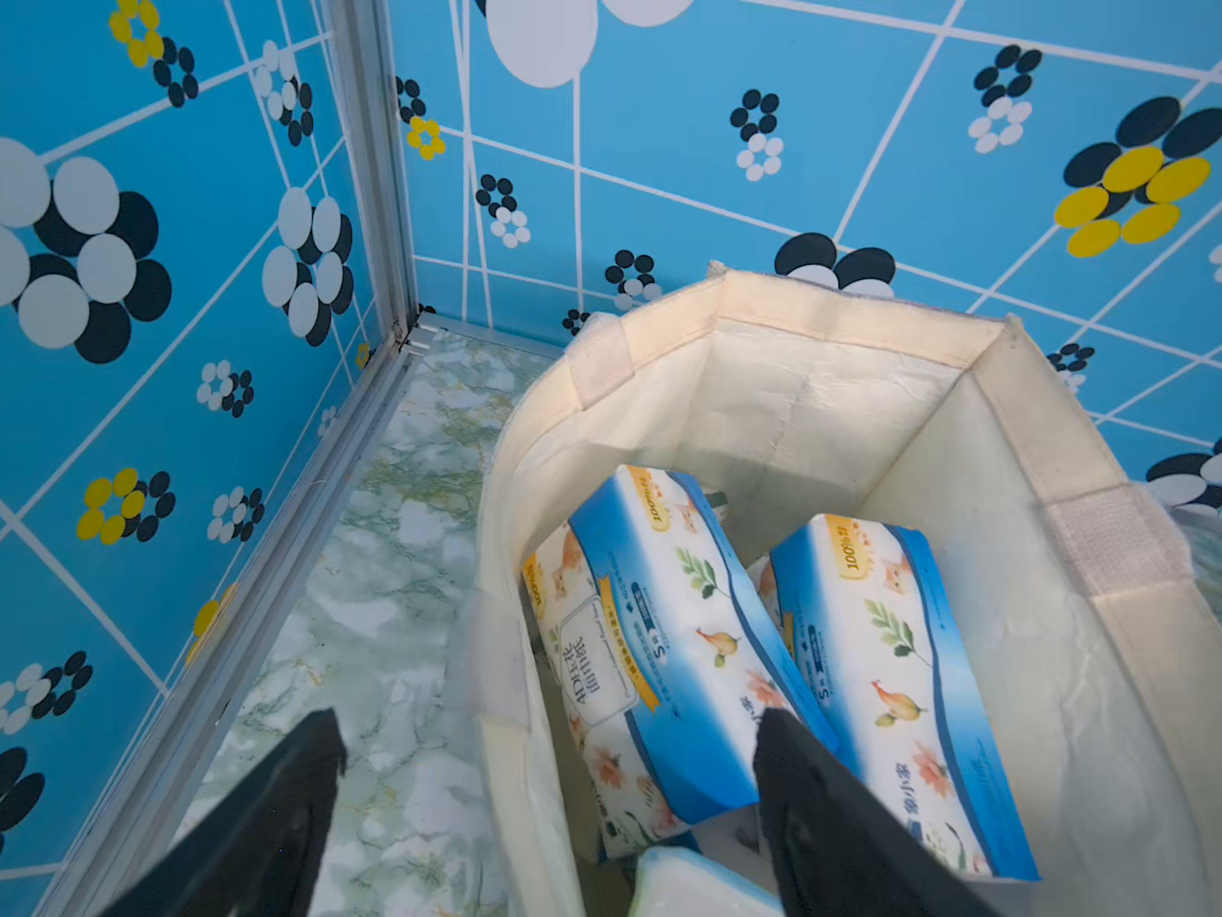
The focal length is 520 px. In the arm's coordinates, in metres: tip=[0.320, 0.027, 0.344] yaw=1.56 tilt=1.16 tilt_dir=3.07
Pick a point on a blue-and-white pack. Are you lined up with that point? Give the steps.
Blue-and-white pack: at (849, 581)
Where the gripper would land if lowered vertically: (506, 800)
Gap right in the picture ≈ 0.159 m
Gap up in the picture ≈ 0.086 m
Picture right, in the arm's axes = (cos(yaw), sin(yaw)) = (cos(1.56), sin(1.56)) = (0.011, 1.000)
Picture up, in the arm's axes = (-sin(yaw), cos(yaw)) = (-1.000, 0.011)
Move = gap right × picture right + gap up × picture up = 0.159 × (0.011, 1.000) + 0.086 × (-1.000, 0.011) = (-0.084, 0.160) m
Target = tip + move = (0.320, 0.027) + (-0.084, 0.160) = (0.236, 0.187) m
Distance to move = √((-0.084)² + 0.160²) = 0.181 m
Lined up (within 0.02 m)? 0.181 ≥ 0.02, so no
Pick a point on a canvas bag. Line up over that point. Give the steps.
Canvas bag: at (891, 412)
Where the gripper would land if lowered vertically: (506, 800)
Gap right in the picture ≈ 0.222 m
Gap up in the picture ≈ 0.186 m
Picture right, in the arm's axes = (cos(yaw), sin(yaw)) = (cos(1.56), sin(1.56)) = (0.011, 1.000)
Picture up, in the arm's axes = (-sin(yaw), cos(yaw)) = (-1.000, 0.011)
Move = gap right × picture right + gap up × picture up = 0.222 × (0.011, 1.000) + 0.186 × (-1.000, 0.011) = (-0.184, 0.224) m
Target = tip + move = (0.320, 0.027) + (-0.184, 0.224) = (0.136, 0.251) m
Distance to move = √((-0.184)² + 0.224²) = 0.290 m
Already lined up (within 0.02 m)? 0.290 ≥ 0.02, so no
